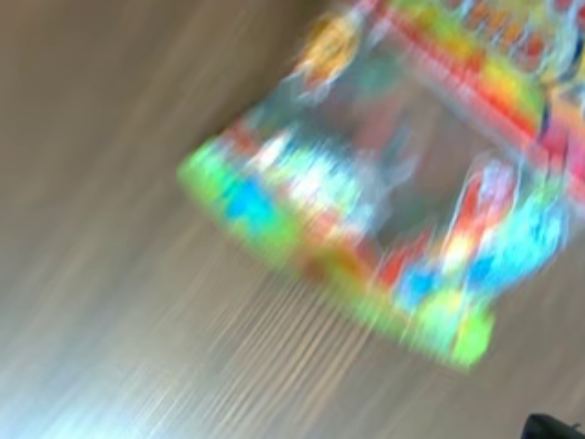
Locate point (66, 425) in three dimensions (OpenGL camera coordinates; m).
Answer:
(-0.108, -0.098, -0.274)

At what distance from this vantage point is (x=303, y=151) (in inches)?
9.58

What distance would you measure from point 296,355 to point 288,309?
21mm

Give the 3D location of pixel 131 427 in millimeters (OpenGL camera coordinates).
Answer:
(-76, -97, -272)

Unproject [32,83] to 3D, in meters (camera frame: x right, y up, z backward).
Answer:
(-0.119, 0.062, -0.261)

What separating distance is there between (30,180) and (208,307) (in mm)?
101

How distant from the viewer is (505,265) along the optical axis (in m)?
0.227

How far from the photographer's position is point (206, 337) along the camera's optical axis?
0.266 metres

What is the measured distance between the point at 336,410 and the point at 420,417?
0.036 m

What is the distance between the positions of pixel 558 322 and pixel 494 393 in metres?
0.040

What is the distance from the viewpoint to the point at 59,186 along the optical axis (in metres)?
0.264

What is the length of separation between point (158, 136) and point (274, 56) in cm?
6.1

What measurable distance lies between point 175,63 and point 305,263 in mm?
104

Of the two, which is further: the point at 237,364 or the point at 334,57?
the point at 237,364

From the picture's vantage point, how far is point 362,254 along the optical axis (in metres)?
0.243

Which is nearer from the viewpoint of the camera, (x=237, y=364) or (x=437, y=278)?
(x=437, y=278)

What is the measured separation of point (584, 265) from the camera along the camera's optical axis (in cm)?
25.7

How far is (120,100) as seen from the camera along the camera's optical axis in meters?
0.260

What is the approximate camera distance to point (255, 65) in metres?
0.256

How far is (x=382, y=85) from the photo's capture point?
0.236 m

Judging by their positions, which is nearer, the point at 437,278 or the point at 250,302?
the point at 437,278
